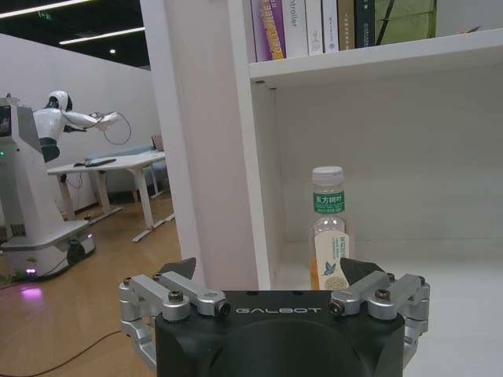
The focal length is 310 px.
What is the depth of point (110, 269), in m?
2.310
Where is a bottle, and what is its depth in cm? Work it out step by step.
Pixel: (328, 239)
Edges: (310, 228), (346, 228)
Size in the image = 346 - 310 = 36 px
True size ≈ 4.6 cm
Depth = focal length × true size / size in the image = 310 × 4.6 / 36 = 39.6 cm
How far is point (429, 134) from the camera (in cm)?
57.9
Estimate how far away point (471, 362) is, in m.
0.315
